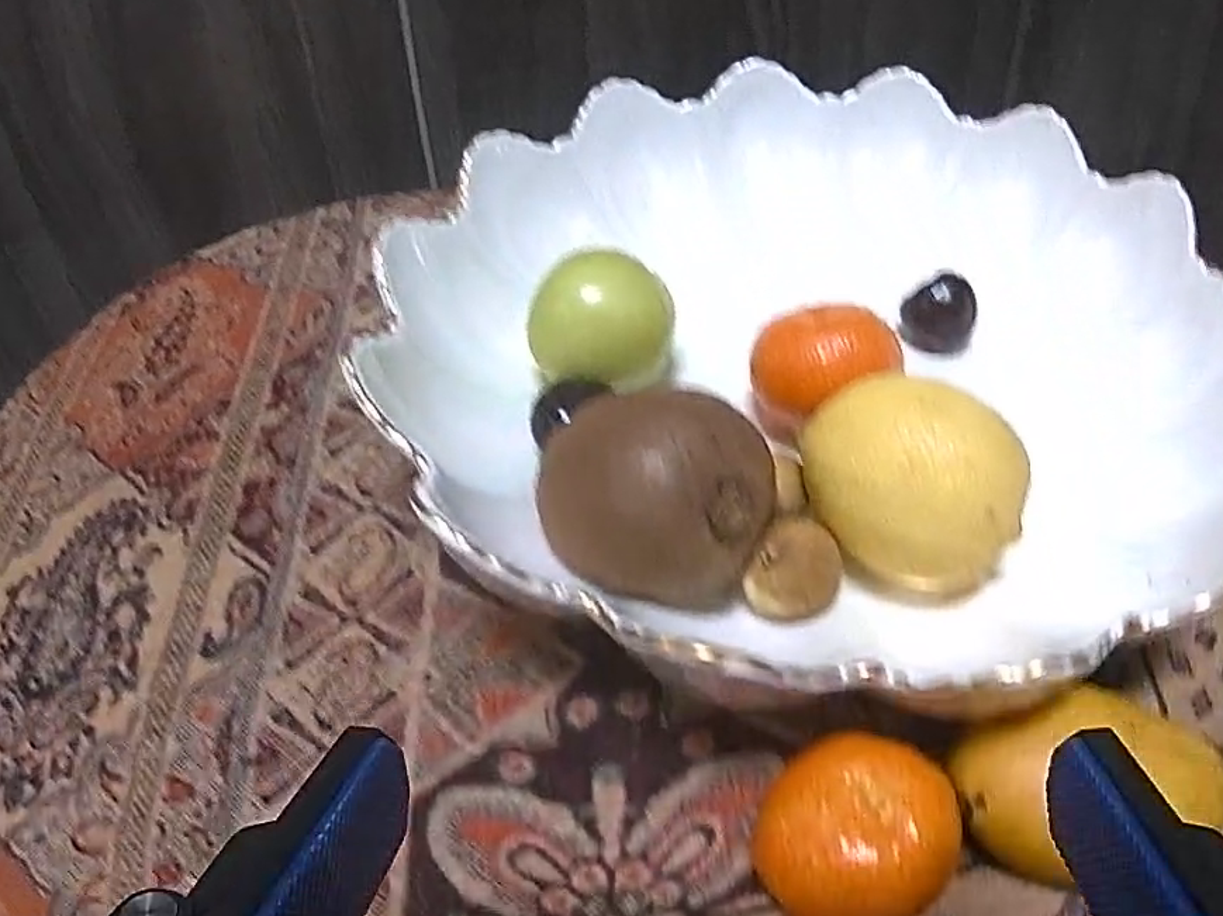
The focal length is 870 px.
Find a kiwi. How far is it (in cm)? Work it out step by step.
Location: (655, 498)
Opposite edges: (541, 465), (770, 518)
Size in pixels = √((770 - 541)² + (518 - 465)²) = 235 px
Real size ≈ 5.8 cm
Depth = focal length · real size / size in pixels = 870 · 5.8 / 235 = 21.5 cm
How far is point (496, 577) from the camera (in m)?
0.172
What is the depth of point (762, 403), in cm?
25.9
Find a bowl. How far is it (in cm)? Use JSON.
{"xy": [764, 193], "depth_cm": 33.8}
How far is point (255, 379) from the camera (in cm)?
30.3
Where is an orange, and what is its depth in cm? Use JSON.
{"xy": [859, 835], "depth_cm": 16.8}
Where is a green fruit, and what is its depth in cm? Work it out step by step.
Location: (600, 320)
Opposite edges: (530, 311), (673, 324)
Size in pixels = √((673 - 530)² + (324 - 311)²) = 144 px
Real size ≈ 4.5 cm
Depth = focal length · real size / size in pixels = 870 · 4.5 / 144 = 27.2 cm
